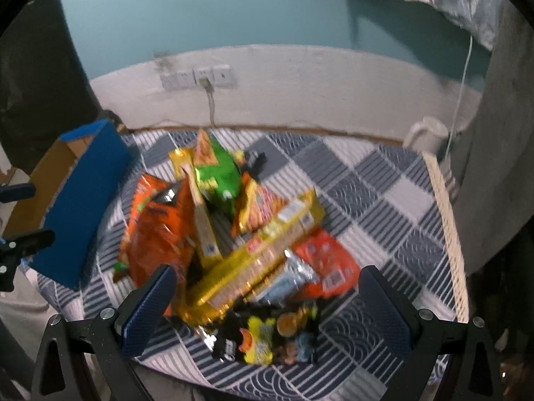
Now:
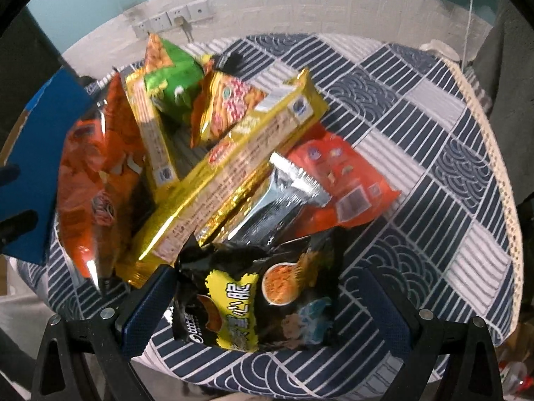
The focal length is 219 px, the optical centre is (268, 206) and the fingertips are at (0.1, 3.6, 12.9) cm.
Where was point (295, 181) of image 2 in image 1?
[299, 267]
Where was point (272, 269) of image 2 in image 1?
[282, 316]
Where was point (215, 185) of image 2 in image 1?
[252, 266]
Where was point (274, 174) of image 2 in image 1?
[287, 262]
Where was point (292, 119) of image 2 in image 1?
[300, 227]
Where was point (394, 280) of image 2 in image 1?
[358, 328]
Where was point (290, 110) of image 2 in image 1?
[300, 221]
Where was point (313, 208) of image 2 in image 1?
[308, 283]
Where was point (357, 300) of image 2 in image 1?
[332, 339]
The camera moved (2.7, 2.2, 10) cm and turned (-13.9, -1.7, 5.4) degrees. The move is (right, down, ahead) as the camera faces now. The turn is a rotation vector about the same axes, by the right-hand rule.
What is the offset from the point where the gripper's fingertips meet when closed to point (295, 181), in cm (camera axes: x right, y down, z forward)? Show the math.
Match in image 1: (299, 267)
Lens distortion: too large to triangulate
Depth ≈ 13.5 cm
Right of the camera = (x − centre x) × depth / focal length = (295 − 268) × 13.5 / 219 = 1.7 cm
Down from the camera = (y − centre y) × depth / focal length = (181 − 206) × 13.5 / 219 = -1.5 cm
From the fingertips = (right, down, depth) − fingertips = (1.7, -1.5, 13.5) − (0.1, 3.6, 12.9) = (1.6, -5.1, 0.6) cm
Would closing now pinch that exact spot? no
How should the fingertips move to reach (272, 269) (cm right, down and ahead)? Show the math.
Match in image 1: (282, 316)
Lens distortion: too large to triangulate
Depth ≈ 10.5 cm
Right of the camera = (x − centre x) × depth / focal length = (272 − 268) × 10.5 / 219 = 0.2 cm
Down from the camera = (y − centre y) × depth / focal length = (269 − 206) × 10.5 / 219 = 3.0 cm
From the fingertips = (right, down, depth) − fingertips = (0.2, 3.0, 10.5) − (0.1, 3.6, 12.9) = (0.1, -0.6, -2.4) cm
Would closing now pinch that exact spot? maybe
